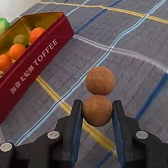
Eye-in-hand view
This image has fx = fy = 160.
Quick one: depth of the small tan round fruit @ (97, 110)? No need to be exact. Use a full sentence.
=> The small tan round fruit @ (97, 110) lies at roughly 11 cm from the camera.
The surface at (76, 5): how much farther than the surface at (95, 88)? No need to be exact. Use a full sentence.
=> The surface at (76, 5) is farther from the camera than the surface at (95, 88) by 30 cm.
Range to the surface at (82, 45)? No need to be exact. Use a full sentence.
=> From the viewpoint of this photo, the surface at (82, 45) is 28 cm away.
Range to the surface at (71, 94)? No need to be exact. Use a full sentence.
=> Looking through the camera, the surface at (71, 94) is about 22 cm away.
Estimate depth: the surface at (93, 5). No need to be exact. Use a full sentence.
=> The distance between the lens and the surface at (93, 5) is 38 cm.
